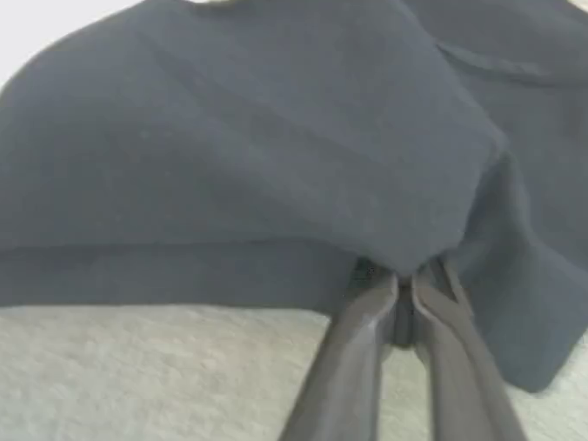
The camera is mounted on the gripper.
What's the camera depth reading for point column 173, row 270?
145 mm

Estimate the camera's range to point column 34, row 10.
167 mm

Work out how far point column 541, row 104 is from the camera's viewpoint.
133 mm

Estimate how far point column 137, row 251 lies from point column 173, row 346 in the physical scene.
31 mm

